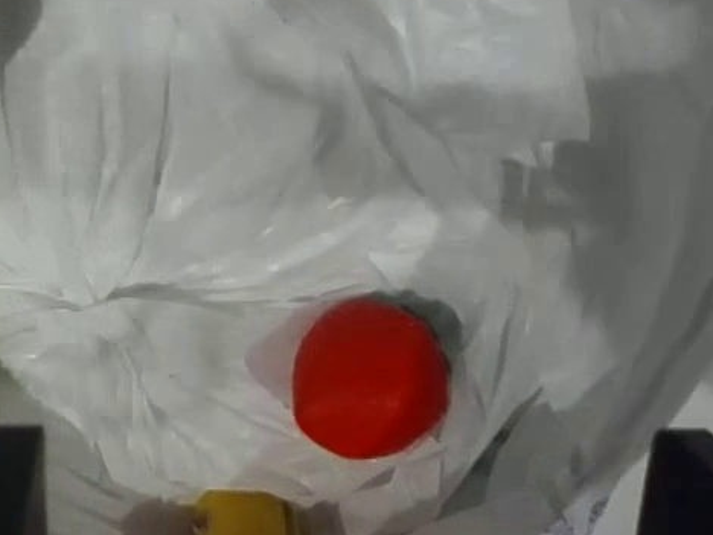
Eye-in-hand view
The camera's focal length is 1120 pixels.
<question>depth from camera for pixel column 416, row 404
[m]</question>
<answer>0.322 meters.</answer>
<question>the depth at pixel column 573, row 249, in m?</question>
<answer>0.312 meters.</answer>
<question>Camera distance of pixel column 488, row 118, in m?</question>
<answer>0.291 meters.</answer>
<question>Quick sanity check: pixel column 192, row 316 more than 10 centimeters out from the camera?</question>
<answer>Yep.</answer>
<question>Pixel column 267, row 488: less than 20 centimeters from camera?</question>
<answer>Nope.</answer>
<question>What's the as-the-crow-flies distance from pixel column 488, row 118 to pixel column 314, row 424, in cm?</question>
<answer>9.6 centimeters.</answer>
